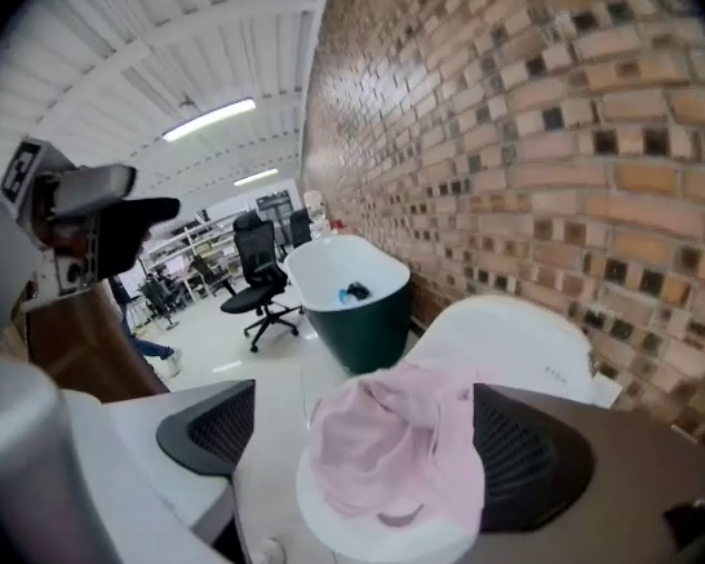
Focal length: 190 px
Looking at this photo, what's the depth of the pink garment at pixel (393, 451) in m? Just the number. 0.24
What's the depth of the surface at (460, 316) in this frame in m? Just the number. 0.42
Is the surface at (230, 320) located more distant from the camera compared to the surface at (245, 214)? Yes
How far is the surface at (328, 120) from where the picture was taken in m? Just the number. 1.47
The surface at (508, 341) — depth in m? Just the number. 0.29
